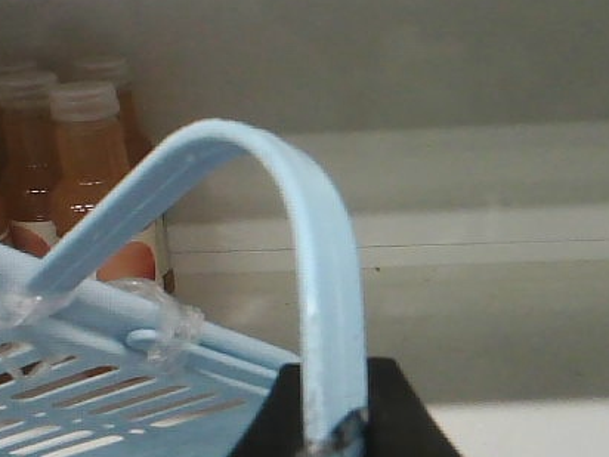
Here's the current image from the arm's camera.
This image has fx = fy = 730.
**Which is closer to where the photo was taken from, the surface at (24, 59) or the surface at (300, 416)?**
Comparing the surface at (24, 59) and the surface at (300, 416), the smaller distance from the camera belongs to the surface at (300, 416).

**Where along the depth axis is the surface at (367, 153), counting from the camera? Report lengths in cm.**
The surface at (367, 153) appears at a camera distance of 61.8 cm.

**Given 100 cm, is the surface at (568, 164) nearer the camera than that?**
yes

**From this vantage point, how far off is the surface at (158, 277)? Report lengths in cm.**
Seen from the camera, the surface at (158, 277) lies at a depth of 51.5 cm.

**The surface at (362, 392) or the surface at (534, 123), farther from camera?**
Comparing the surface at (362, 392) with the surface at (534, 123), the object at greater depth is the surface at (534, 123).

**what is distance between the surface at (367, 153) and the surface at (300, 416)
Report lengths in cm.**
From the surface at (367, 153) to the surface at (300, 416) it is 53.5 cm.

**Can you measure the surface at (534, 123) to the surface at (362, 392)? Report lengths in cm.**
In the real scene, the surface at (534, 123) and the surface at (362, 392) are separated by 55.1 cm, point to point.

